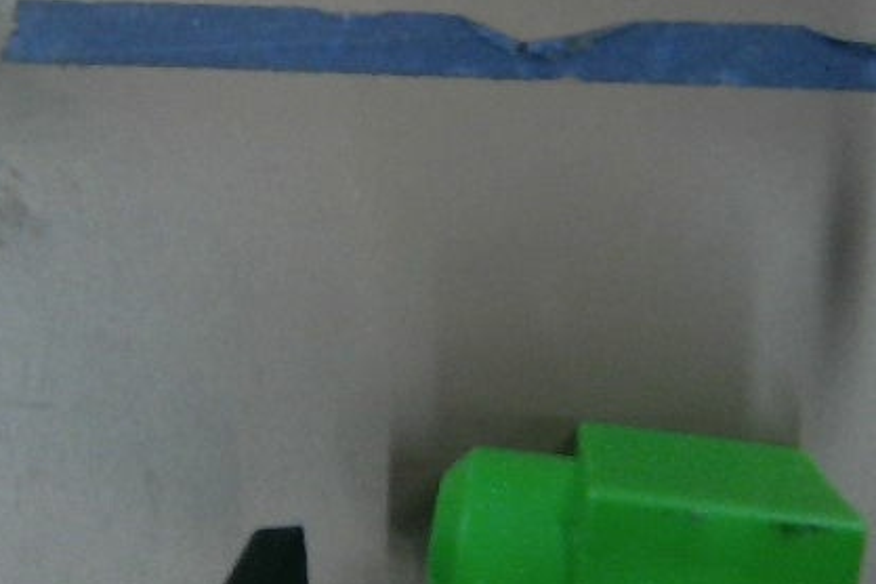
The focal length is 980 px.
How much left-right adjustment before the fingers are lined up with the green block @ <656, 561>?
Right 0.6cm
